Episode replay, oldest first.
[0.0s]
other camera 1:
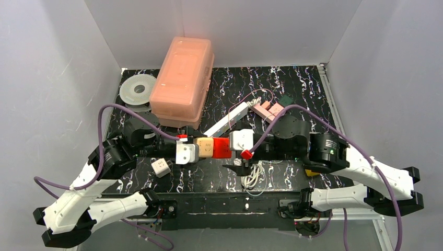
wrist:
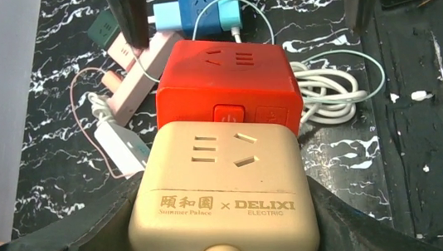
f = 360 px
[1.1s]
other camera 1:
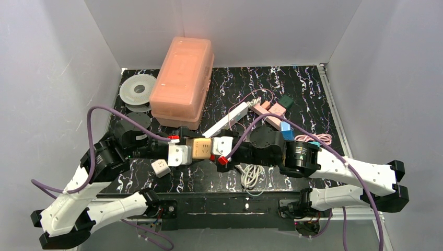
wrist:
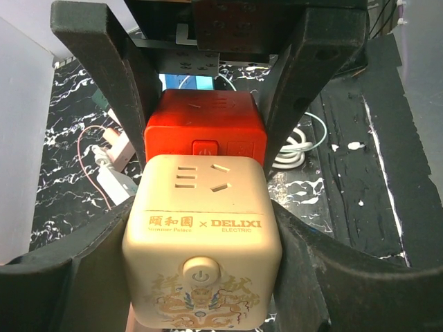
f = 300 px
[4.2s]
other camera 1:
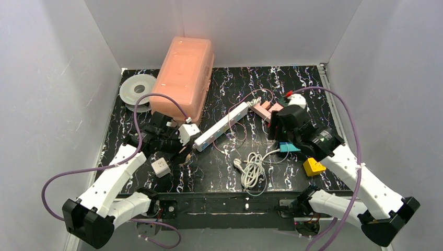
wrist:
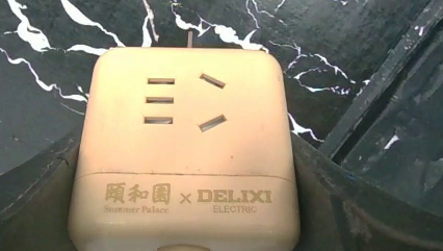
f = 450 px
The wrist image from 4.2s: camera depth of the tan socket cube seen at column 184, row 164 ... 10.9 cm
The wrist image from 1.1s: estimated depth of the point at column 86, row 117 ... 76.8 cm
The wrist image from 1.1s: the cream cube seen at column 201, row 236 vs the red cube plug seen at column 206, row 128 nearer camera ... The cream cube
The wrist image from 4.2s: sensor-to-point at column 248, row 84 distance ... 12.4 cm
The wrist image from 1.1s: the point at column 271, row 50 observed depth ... 14.1 cm
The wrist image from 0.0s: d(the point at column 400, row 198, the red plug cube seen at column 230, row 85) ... 35.6 cm
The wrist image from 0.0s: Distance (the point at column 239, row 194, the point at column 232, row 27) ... 48.3 cm
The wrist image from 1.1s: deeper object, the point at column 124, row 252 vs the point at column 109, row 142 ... The point at column 109, row 142
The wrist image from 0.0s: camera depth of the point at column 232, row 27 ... 55.9 cm
